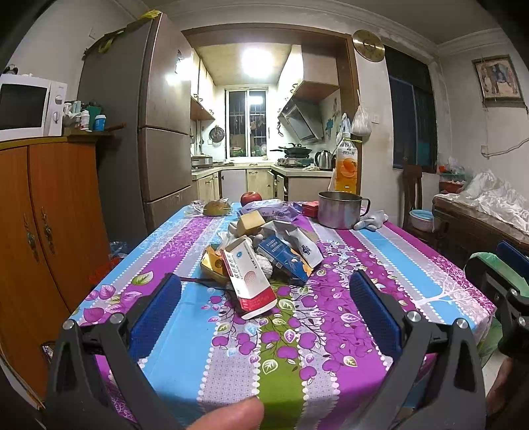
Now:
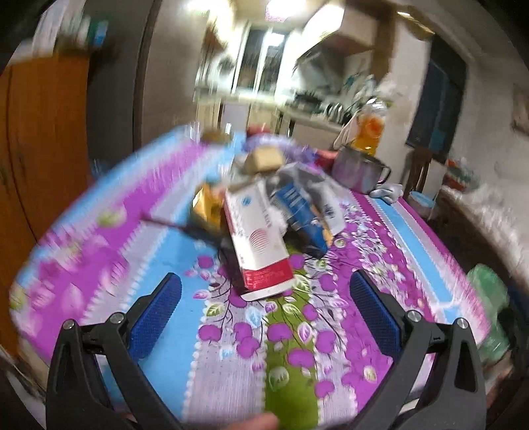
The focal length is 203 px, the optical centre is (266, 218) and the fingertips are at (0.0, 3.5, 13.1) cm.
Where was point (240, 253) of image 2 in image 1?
[236, 288]
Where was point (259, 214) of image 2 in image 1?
[249, 261]
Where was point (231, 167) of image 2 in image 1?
[228, 231]
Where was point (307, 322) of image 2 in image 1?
[292, 329]
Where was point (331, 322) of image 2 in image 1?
[312, 327]
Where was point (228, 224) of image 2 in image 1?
[227, 271]
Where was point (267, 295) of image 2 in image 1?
[259, 313]
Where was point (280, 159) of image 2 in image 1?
[262, 219]
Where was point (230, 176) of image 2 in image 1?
[228, 238]
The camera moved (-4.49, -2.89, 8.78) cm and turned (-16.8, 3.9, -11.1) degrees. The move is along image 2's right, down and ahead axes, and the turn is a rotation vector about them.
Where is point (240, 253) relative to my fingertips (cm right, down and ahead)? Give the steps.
Match in image 1: (236, 288)
Lens distortion: too large to triangulate
Estimated depth: about 19.3 cm
Right of the camera = (x - centre x) * depth / focal length = (240 - 266) * 19.3 / 203 = -2.5 cm
Down from the camera = (y - centre y) * depth / focal length = (253 - 218) * 19.3 / 203 = 3.3 cm
Offset = (right, down, depth) - fingertips = (-2.5, 3.3, 19.3) - (0.0, 3.5, 13.1) = (-2.5, -0.2, 6.2) cm
Between the fingers? no
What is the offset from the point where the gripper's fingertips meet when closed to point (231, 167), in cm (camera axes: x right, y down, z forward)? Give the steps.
Match in image 1: (228, 231)
Lens distortion: small
With the camera's turn undone = (228, 231) rotated by (16.8, -3.9, 11.1) degrees = (216, 161)
Disparity in x = 216 - 231 = -15 px
Pixels from centre = 216 - 266 = -50 px
Depth = (focal length * move right - pixels from centre * move ahead) / disparity = (203 * (-4.49) - (-50) * 8.78) / (-15) = (-911.47 - (-439)) / (-15) = -472.47 / (-15) = 31.5 cm
Right of the camera: about -5.6 cm
Down from the camera: about -8.2 cm
Offset = (right, down, depth) - fingertips = (-5.6, -8.2, 31.5) - (0.0, 3.5, 13.1) = (-5.6, -11.7, 18.4) cm
Between the fingers? no
